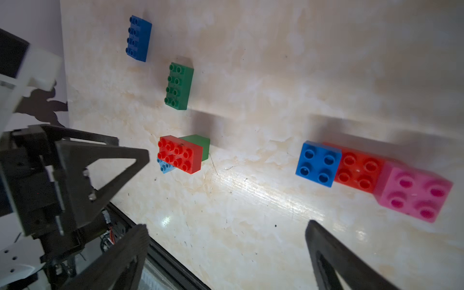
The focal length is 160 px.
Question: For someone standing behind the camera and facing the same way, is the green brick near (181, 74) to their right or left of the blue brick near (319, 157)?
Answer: left

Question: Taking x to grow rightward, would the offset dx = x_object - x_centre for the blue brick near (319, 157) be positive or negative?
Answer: positive

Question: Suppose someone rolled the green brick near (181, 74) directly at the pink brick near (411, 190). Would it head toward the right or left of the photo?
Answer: right

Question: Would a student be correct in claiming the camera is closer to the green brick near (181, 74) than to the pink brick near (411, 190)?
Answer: no

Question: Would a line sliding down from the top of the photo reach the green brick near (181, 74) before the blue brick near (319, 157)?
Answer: yes

